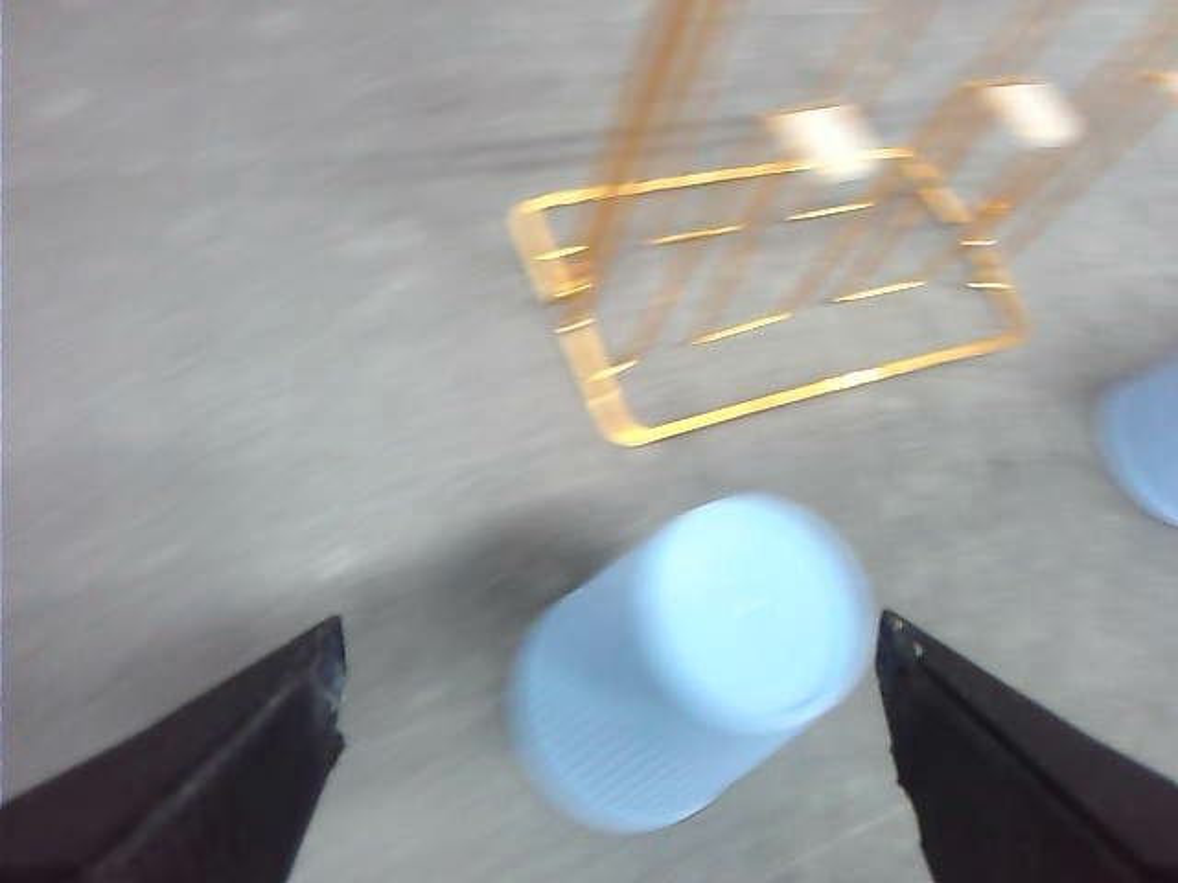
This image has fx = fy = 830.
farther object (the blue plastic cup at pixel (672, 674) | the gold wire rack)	The gold wire rack
